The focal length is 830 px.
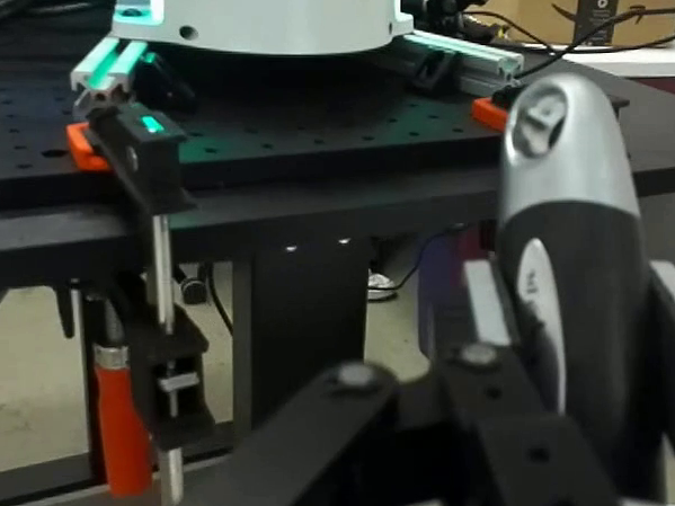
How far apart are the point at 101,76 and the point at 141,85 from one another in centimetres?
2.0

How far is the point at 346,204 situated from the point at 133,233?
88mm

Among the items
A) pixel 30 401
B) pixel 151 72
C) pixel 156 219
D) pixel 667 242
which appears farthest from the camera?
pixel 667 242

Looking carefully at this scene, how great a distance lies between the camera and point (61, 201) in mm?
332

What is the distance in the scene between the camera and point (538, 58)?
2.146 feet

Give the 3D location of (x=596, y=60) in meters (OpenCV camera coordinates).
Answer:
(0.488, -0.364, 1.509)

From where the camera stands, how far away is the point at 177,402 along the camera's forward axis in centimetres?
32.6

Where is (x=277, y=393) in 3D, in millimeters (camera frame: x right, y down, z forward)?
(-33, 80, 480)

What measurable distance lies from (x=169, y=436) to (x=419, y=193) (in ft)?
0.474

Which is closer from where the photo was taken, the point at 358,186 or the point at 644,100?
the point at 358,186

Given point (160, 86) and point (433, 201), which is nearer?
point (433, 201)

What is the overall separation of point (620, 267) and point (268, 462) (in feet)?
0.253

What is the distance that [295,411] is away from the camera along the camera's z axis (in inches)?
4.42

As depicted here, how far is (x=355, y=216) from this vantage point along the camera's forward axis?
347 mm

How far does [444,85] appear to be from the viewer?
0.475m

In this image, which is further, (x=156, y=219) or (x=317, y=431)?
(x=156, y=219)

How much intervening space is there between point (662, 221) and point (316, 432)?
218.9 centimetres

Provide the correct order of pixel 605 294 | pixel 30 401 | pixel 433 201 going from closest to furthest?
pixel 605 294, pixel 433 201, pixel 30 401

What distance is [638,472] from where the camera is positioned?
139 millimetres

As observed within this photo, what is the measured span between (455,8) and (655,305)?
531 millimetres

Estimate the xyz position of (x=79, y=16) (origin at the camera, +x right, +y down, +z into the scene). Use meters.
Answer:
(-0.184, -0.171, 0.608)

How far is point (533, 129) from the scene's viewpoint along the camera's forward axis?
16.4cm

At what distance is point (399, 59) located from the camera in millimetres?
508
